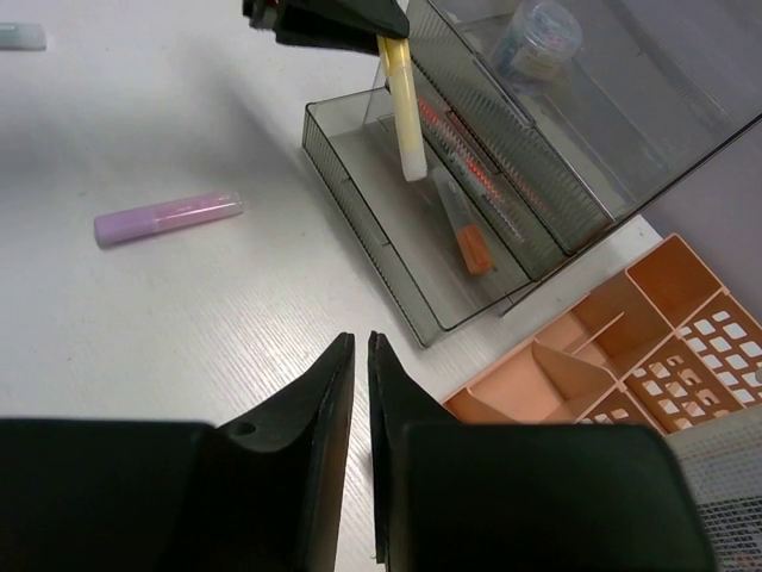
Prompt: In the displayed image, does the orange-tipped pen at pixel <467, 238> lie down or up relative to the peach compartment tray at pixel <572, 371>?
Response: up

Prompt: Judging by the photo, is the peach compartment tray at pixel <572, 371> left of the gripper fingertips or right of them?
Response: right

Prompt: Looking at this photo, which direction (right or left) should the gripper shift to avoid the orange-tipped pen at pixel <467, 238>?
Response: left

